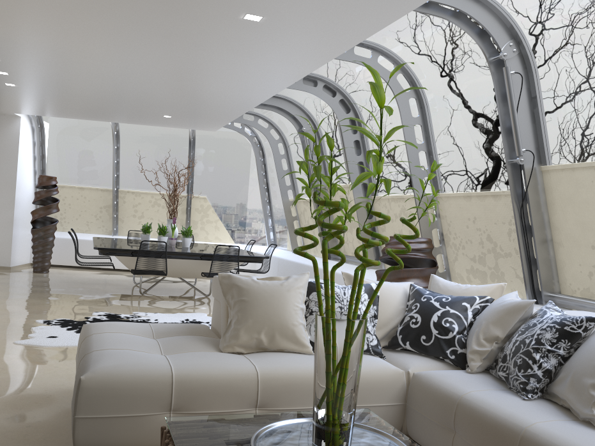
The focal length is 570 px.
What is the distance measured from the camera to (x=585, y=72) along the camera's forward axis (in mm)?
4315

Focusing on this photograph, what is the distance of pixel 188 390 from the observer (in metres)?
2.90

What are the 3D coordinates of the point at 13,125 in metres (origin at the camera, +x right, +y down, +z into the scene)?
(-5.35, -1.84, 10.66)

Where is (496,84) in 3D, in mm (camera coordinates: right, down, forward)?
(1676, -1168, 4794)

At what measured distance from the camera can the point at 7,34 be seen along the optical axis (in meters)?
5.49

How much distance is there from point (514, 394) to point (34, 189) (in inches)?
432

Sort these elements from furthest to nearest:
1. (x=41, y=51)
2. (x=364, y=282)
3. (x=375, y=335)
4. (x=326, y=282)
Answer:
1. (x=41, y=51)
2. (x=364, y=282)
3. (x=375, y=335)
4. (x=326, y=282)

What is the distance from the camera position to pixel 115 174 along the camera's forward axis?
39.1 ft

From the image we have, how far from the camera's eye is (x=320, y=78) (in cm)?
749

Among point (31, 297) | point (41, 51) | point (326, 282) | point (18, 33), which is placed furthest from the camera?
point (31, 297)

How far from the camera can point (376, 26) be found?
15.0ft

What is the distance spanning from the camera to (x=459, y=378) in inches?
124

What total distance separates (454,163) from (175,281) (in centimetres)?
650

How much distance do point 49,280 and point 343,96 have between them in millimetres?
5883

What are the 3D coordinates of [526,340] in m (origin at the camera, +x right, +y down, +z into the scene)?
(1.21, 0.63, 3.01)

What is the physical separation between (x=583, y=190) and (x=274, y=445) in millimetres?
3467

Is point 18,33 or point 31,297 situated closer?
point 18,33

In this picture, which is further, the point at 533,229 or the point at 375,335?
the point at 533,229

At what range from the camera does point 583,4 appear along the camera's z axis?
4.09 metres

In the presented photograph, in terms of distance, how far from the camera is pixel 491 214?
18.3ft

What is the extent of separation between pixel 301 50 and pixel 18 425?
3.85 metres

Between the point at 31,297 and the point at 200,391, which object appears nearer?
the point at 200,391

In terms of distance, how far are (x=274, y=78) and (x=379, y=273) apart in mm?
2545
